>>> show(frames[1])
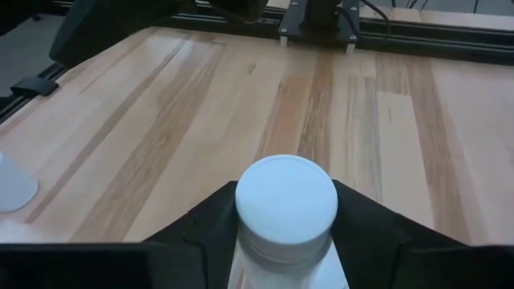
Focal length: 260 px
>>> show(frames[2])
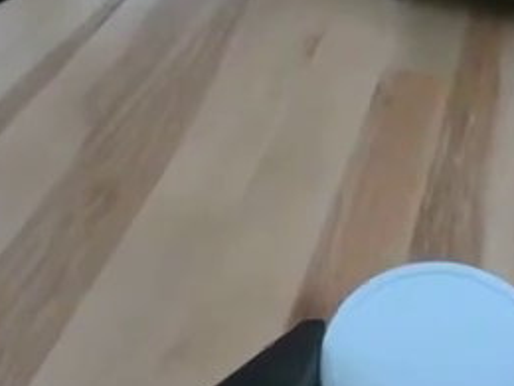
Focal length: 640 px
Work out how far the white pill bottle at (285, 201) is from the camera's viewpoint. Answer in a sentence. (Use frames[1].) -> Measured from the camera, the white pill bottle at (285, 201) is 0.089m away.
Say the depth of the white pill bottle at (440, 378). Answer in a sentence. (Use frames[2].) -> The white pill bottle at (440, 378) appears at a camera distance of 0.086m.
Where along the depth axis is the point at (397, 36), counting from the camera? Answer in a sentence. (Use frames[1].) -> The photo places the point at (397, 36) at a depth of 0.358m.
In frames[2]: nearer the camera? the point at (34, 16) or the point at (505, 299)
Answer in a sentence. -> Between the point at (34, 16) and the point at (505, 299), the one closer to the camera is the point at (505, 299).
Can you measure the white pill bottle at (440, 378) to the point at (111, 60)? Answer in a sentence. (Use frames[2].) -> Measured in 3D, the distance from the white pill bottle at (440, 378) to the point at (111, 60) is 0.355m.
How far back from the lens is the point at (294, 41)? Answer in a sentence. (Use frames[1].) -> The scene depth at the point at (294, 41) is 0.360m.
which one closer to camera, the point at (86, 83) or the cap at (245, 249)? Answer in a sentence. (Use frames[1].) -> Of the point at (86, 83) and the cap at (245, 249), the camera is closer to the cap at (245, 249).
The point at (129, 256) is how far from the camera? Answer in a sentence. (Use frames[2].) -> In camera coordinates, the point at (129, 256) has a depth of 0.306m.
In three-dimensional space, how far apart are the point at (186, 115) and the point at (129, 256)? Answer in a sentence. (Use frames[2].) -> The vector from the point at (186, 115) to the point at (129, 256) has a length of 0.098m.
